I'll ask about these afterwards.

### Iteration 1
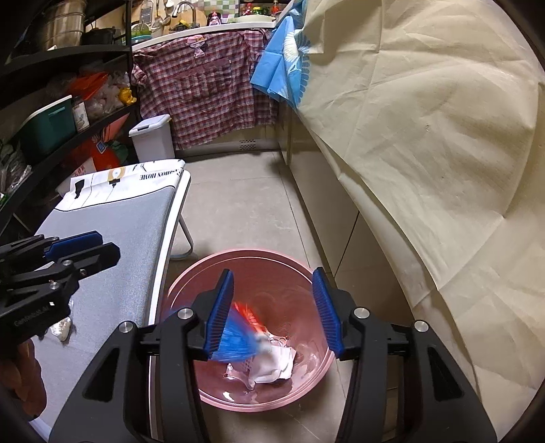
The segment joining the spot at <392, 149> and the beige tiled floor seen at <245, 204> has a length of 76 centimeters.

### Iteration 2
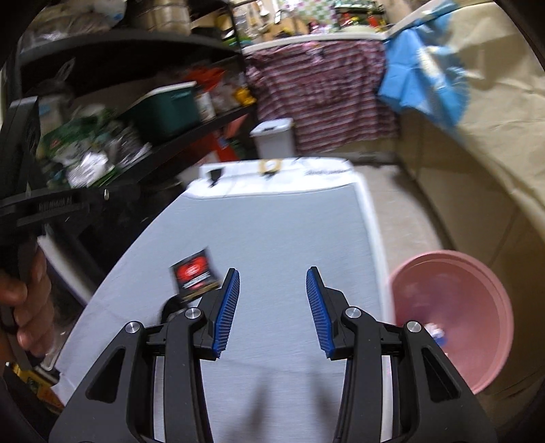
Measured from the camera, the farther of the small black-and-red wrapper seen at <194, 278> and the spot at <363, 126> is the spot at <363, 126>.
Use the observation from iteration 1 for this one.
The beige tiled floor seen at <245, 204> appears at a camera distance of 89 centimeters.
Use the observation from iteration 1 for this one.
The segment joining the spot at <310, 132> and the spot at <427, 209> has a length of 30 centimeters.
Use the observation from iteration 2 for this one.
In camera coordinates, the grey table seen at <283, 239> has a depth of 33 centimeters.
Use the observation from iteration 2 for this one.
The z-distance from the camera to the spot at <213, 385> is 16 centimeters.
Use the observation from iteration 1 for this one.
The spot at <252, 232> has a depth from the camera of 78 centimeters.
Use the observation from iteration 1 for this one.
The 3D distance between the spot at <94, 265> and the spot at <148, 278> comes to 16 centimeters.
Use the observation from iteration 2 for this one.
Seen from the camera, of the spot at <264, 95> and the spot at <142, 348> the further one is the spot at <264, 95>.
